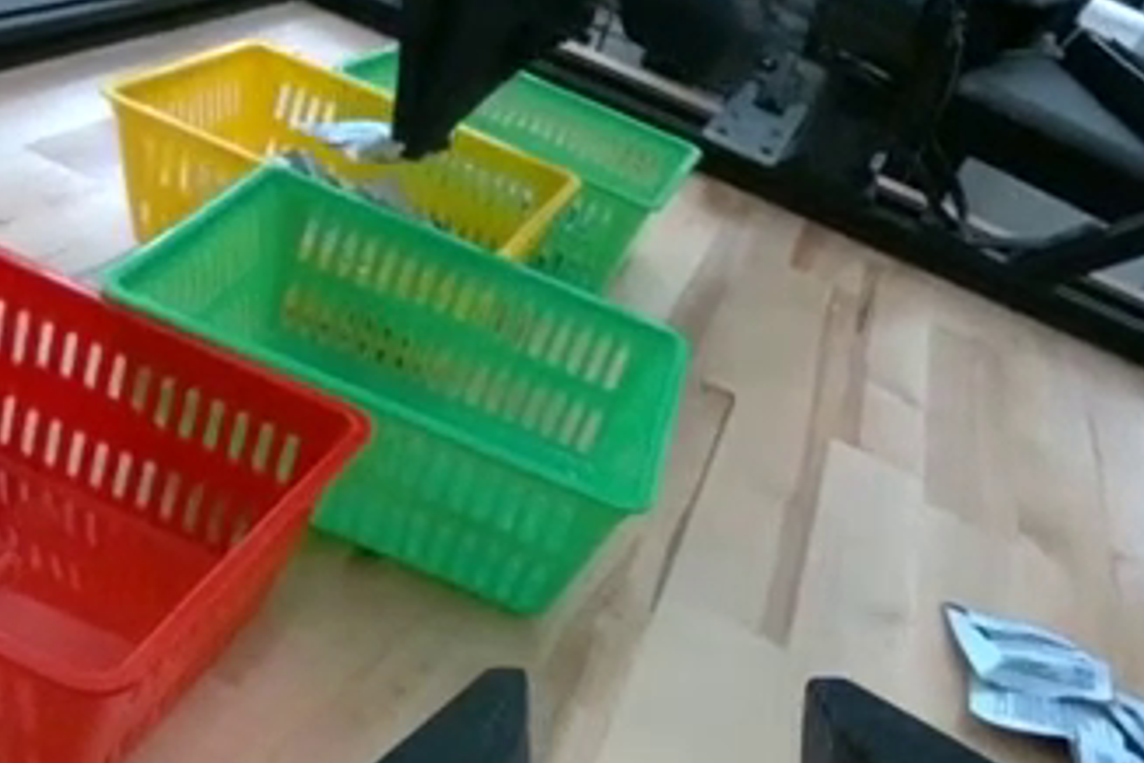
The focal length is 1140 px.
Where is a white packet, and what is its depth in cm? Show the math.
Location: (1023, 656)
Edge pixels: (955, 639), (1109, 684)
Apparent size = sqrt((1109 - 955)^2 + (684 - 639)^2) = 160 px
Real size ≈ 6.0 cm
Depth = focal length * real size / apparent size = 1140 * 6.0 / 160 = 42.8 cm
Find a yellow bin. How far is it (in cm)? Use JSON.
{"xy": [491, 201], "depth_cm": 49.9}
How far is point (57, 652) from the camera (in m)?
0.285
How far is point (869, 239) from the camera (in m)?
0.720
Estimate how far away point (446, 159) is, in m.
0.497
